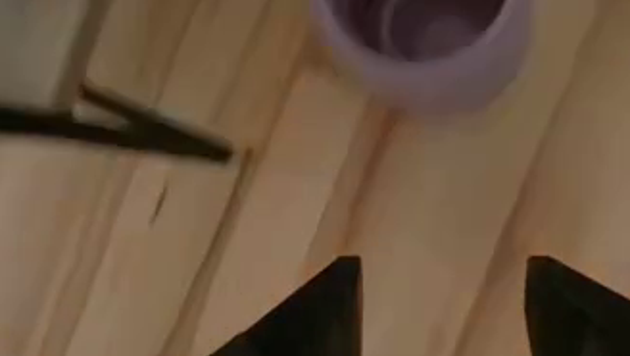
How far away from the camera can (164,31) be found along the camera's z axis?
368 millimetres

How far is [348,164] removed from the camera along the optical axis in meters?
0.337

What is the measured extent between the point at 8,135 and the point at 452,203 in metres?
0.205

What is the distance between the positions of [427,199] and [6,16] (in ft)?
0.663

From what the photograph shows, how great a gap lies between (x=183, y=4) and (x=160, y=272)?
15.2 cm

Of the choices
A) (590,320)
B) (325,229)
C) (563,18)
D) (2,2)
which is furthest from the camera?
(325,229)

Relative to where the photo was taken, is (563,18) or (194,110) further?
(194,110)

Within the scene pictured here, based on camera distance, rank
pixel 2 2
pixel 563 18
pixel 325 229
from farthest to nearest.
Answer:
pixel 325 229 → pixel 563 18 → pixel 2 2

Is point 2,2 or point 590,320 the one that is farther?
point 2,2

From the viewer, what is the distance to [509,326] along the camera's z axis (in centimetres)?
31.2

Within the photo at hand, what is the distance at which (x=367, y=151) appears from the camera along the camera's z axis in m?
0.334

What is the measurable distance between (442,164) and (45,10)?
7.62 inches

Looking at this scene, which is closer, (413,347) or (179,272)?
(413,347)

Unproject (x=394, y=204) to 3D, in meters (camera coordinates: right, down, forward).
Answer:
(0.043, 0.014, 0.329)

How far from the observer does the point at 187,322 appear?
0.363m

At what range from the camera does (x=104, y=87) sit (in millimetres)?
378

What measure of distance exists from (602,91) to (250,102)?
188 millimetres

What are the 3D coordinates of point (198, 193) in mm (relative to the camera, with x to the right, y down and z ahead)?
(-64, 9, 362)

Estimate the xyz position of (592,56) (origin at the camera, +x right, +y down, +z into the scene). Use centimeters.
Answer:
(14.1, -6.2, 30.1)

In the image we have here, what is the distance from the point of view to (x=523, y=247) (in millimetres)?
310

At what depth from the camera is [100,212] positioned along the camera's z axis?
379 mm

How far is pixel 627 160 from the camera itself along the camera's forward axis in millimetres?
296

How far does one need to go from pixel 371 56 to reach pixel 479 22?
10.8cm
